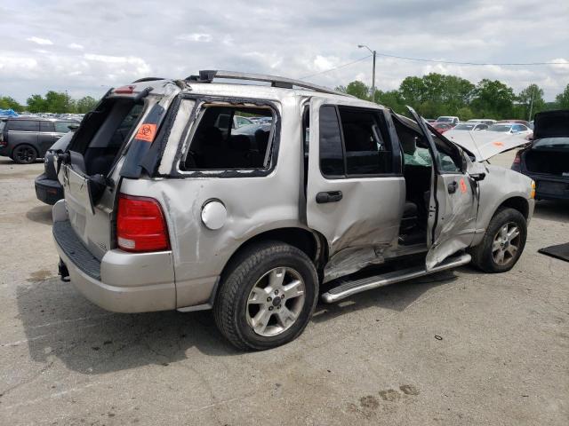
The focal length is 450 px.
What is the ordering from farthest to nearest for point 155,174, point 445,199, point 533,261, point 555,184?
point 555,184, point 533,261, point 445,199, point 155,174

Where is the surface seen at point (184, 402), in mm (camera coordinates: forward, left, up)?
(2711, 599, -1136)

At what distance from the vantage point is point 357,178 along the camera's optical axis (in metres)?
3.59

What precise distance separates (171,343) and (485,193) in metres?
3.31

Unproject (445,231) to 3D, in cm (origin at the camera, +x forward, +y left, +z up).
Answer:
(411, -146, -17)

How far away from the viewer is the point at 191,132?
2.89 m

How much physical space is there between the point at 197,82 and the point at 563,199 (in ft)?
23.5

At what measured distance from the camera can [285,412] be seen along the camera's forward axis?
265 cm

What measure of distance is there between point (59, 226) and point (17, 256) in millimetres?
2004

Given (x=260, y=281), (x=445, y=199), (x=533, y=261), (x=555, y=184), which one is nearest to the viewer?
(x=260, y=281)

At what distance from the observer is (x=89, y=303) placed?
4.06 metres

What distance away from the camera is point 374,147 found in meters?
3.84

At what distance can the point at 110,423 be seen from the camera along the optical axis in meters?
2.51

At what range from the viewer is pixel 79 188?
315 centimetres

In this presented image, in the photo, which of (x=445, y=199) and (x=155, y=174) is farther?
(x=445, y=199)

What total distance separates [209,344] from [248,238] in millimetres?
935

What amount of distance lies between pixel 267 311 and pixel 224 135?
158 cm

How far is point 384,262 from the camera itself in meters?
4.15

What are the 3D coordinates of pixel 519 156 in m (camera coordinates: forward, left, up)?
(8.69, -4.51, 1.08)

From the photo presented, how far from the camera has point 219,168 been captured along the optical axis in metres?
2.99

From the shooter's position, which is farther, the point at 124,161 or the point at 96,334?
the point at 96,334

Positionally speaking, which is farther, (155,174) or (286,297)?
(286,297)

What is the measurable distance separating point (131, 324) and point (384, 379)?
80.2 inches
